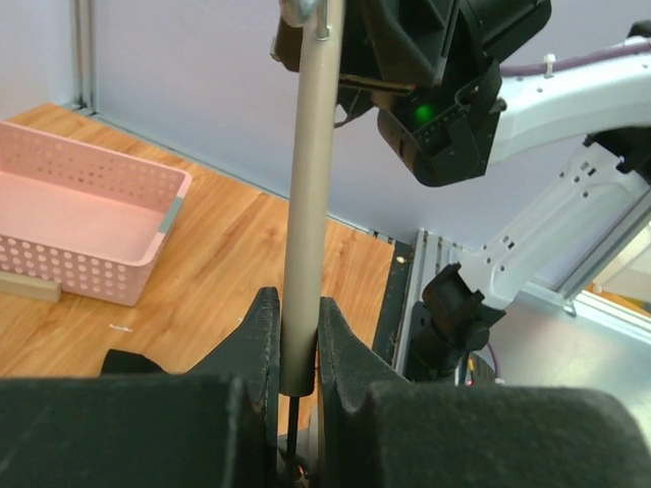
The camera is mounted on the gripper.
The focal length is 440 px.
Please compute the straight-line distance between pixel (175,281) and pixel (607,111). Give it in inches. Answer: 19.8 inches
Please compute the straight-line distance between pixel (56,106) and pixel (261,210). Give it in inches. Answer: 17.6 inches
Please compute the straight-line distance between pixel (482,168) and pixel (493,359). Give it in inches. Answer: 16.0 inches
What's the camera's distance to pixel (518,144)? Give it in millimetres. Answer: 343 millimetres
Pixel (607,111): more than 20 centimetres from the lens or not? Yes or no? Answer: yes
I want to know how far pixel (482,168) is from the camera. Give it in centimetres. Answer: 33.3 centimetres
